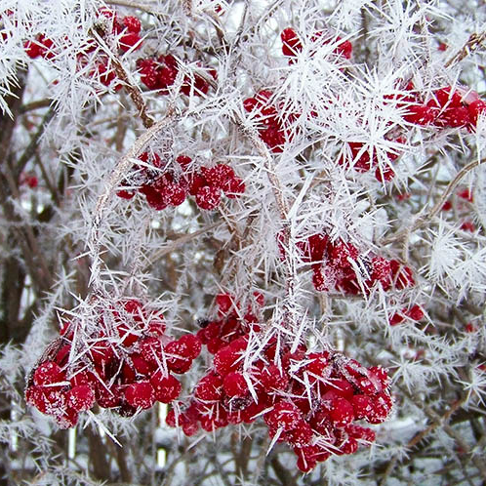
The cluster of red berries near (284, 391) sits 300mm from the camera.
